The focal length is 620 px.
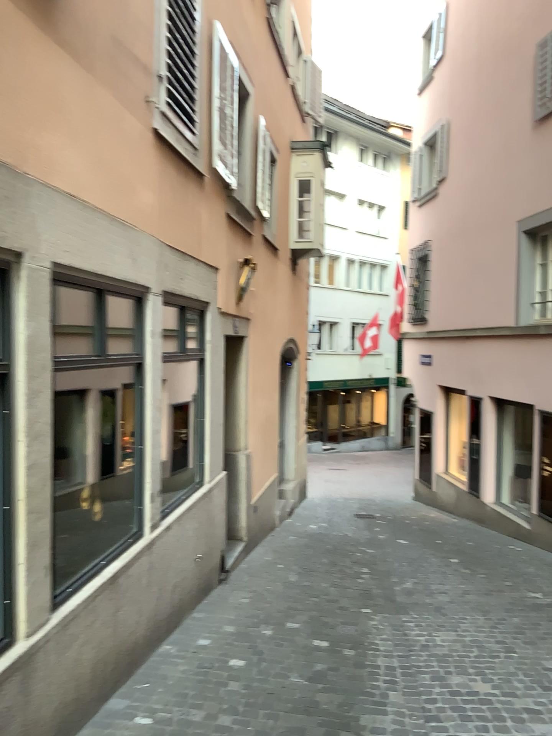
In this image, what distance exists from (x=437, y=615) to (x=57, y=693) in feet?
10.4

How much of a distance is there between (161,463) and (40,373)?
1.87 m

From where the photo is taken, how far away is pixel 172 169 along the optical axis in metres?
4.46

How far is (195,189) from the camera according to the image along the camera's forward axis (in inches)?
193

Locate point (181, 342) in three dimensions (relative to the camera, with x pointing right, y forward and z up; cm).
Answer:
(-74, 477, 18)

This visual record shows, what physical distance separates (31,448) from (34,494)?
0.70 feet

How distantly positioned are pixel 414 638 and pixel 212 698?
1.69 metres

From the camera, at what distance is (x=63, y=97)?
2.91 meters

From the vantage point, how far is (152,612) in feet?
13.6

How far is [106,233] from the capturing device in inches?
135

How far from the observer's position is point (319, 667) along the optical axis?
13.3 ft

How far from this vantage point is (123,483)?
387cm

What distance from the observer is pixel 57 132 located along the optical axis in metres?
2.86

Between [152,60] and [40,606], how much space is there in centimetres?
333

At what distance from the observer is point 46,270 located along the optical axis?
9.10 feet

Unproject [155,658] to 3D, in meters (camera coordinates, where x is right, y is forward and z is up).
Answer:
(-0.80, 4.05, -1.92)

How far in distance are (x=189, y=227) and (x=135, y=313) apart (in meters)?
1.10

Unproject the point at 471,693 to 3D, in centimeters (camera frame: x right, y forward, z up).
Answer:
(119, 376, -200)
